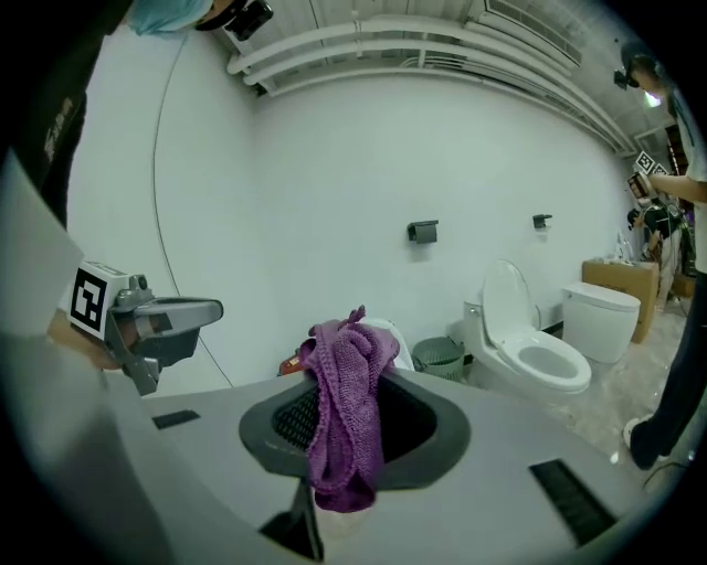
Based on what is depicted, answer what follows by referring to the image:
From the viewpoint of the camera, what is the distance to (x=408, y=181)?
3.188ft

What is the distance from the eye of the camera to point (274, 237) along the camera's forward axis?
43.14 inches

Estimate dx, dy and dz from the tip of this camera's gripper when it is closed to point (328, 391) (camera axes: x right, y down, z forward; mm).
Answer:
(-7, 1, -32)

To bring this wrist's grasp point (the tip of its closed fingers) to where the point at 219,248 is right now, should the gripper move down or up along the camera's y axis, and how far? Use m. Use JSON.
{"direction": "up", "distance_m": 0.243}

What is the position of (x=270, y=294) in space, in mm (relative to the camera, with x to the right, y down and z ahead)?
(-644, 80, 1165)

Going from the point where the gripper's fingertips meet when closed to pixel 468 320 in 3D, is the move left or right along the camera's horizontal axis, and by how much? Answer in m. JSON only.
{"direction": "right", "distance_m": 0.656}

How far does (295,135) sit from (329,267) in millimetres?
1036

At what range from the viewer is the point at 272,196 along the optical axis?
1.047 meters

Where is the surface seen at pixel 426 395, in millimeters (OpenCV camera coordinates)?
(32, 51, 64)

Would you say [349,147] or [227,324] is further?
[349,147]

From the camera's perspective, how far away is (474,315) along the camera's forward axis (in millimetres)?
789

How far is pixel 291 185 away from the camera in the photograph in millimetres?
1027

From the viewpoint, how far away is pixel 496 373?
619mm

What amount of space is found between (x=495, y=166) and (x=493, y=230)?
1.690 ft

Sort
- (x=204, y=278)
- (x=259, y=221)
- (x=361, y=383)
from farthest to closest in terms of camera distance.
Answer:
(x=259, y=221) → (x=204, y=278) → (x=361, y=383)

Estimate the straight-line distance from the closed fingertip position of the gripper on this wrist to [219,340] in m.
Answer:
0.911

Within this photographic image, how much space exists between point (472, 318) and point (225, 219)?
1.536 meters

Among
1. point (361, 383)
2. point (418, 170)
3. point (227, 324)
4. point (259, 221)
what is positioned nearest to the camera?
point (361, 383)

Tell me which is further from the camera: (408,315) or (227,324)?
(408,315)

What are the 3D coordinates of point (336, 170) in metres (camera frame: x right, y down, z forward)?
(-0.134, -0.756, 0.990)

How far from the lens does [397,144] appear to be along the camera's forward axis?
92.9 cm

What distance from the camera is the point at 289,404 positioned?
0.060m

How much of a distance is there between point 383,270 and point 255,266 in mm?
873

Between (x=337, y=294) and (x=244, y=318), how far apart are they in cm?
60.7

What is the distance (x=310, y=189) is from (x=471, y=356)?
1726 millimetres

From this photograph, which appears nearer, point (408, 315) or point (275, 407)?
point (275, 407)

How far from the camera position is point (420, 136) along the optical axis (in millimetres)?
904
